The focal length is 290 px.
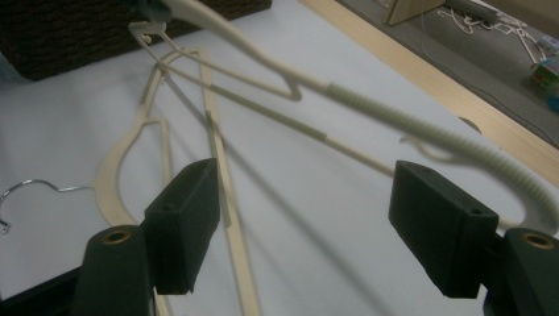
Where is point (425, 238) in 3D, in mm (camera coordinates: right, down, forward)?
(43, 23, 83)

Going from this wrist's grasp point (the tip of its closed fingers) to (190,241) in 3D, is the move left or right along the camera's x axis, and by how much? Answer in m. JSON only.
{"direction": "left", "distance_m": 0.031}

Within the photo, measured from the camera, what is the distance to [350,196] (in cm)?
29.0

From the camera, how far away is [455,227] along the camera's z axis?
0.071m

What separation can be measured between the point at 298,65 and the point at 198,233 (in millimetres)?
364

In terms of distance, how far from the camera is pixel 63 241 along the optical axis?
0.799ft

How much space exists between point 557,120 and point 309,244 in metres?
1.689

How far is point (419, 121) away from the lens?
0.350 meters

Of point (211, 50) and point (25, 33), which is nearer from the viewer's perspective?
point (25, 33)

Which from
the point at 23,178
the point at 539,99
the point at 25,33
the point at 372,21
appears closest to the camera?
the point at 23,178

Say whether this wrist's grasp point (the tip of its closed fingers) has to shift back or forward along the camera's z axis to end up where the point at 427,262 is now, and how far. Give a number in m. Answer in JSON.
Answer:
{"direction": "back", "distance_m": 0.031}

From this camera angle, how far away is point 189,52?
0.398 meters

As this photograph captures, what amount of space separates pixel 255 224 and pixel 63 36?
1.032 feet

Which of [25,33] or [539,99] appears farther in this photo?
[539,99]

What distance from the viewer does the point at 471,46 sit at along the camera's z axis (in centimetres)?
165.2

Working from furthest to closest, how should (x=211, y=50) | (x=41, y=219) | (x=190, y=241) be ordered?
1. (x=211, y=50)
2. (x=41, y=219)
3. (x=190, y=241)

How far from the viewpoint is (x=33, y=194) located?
0.869ft

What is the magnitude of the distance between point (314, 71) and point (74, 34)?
30.0cm

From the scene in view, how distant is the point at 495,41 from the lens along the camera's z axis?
5.615 feet

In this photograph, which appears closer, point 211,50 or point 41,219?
point 41,219

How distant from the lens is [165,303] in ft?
0.723

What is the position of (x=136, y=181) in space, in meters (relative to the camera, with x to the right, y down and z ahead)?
(-0.140, 0.022, 0.281)

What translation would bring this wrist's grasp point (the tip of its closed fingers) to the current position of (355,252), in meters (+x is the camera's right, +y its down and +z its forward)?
(0.060, 0.076, 0.145)

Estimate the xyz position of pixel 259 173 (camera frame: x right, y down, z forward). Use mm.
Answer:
(-20, 15, 297)

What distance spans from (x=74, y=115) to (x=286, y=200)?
0.258 metres

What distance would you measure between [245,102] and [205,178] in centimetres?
27.2

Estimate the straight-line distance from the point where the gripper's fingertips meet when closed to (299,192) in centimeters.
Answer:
17.8
